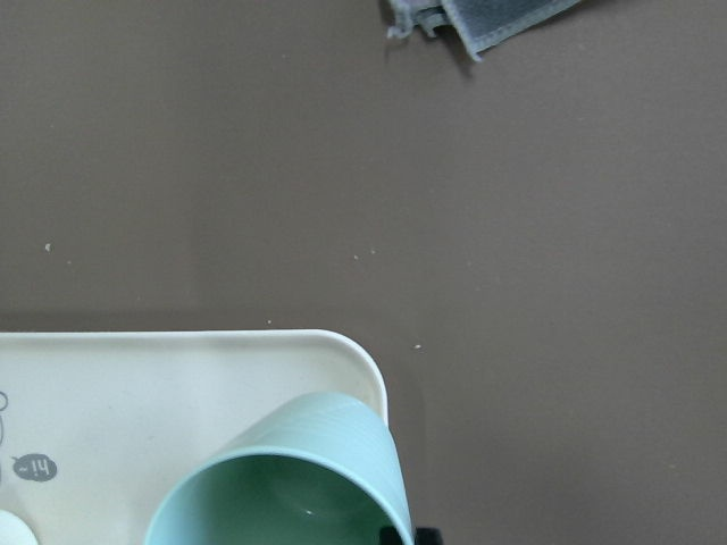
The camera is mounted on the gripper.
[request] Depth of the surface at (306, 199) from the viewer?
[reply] 10.4 in
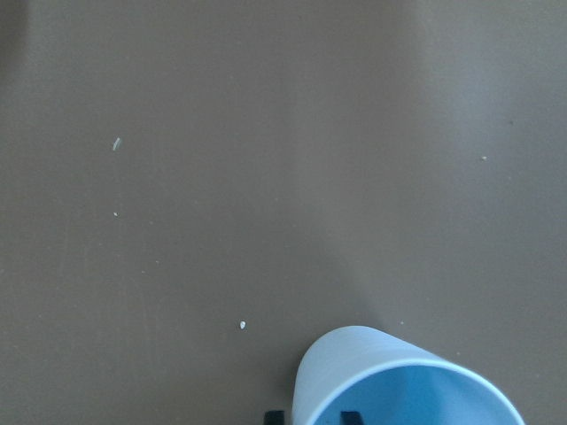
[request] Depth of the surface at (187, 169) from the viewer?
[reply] 8.4 in
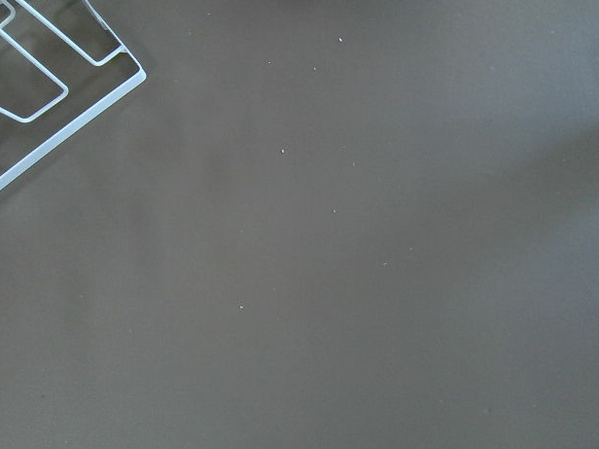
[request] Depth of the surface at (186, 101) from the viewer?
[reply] 14.7 in
